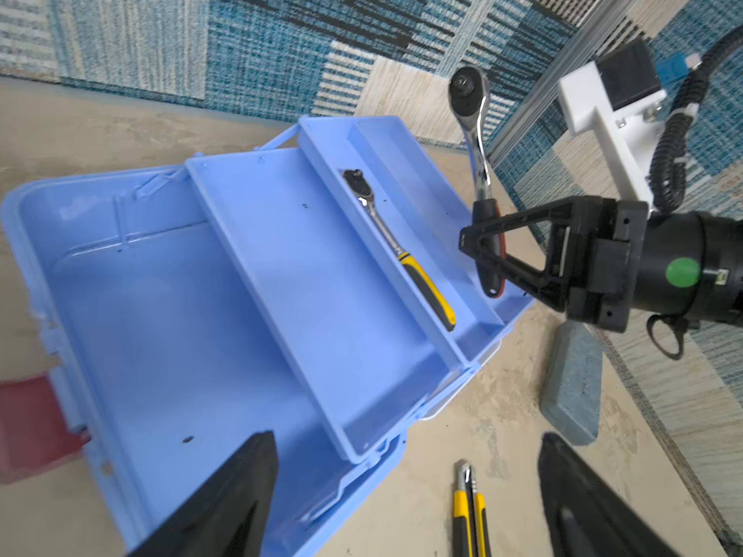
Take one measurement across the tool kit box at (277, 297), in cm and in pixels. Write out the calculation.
True size ≈ 25.7 cm
Edge pixels: (234, 153), (345, 519)
Size in the image = √((345 - 234)² + (519 - 153)²) = 382 px
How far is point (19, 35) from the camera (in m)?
0.314
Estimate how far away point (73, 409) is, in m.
0.166
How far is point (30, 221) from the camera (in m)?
0.208
